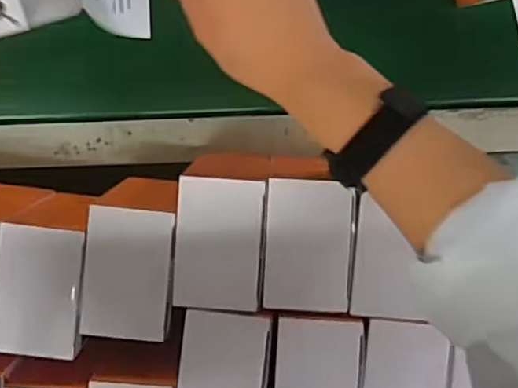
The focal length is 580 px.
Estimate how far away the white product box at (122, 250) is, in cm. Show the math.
Edge pixels: (134, 178), (123, 340)
Physical size ≈ 12.6 cm
Size in pixels = √((134 - 123)² + (340 - 178)²) = 162 px
Distance = focal length × physical size / size in pixels = 580 × 12.6 / 162 = 45.1 cm
